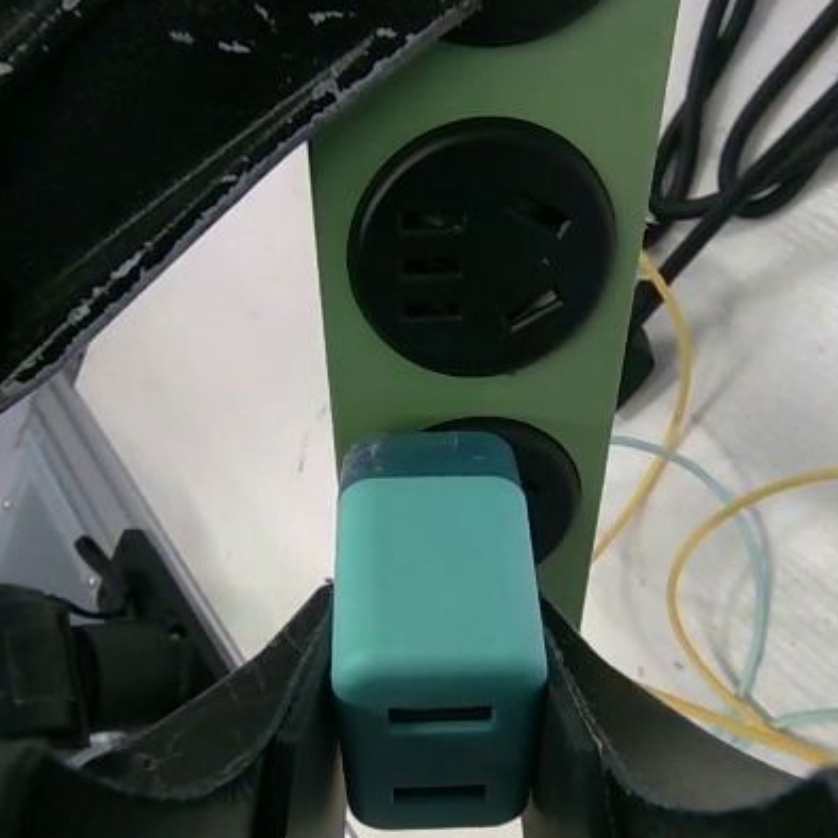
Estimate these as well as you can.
estimated width of the teal USB plug near (439, 643) - 0.026 meters
the teal USB plug near (439, 643) actual length - 0.055 meters
the teal USB plug near (439, 643) camera distance - 0.100 meters
the green power strip near (585, 81) z distance from camera - 0.104 meters
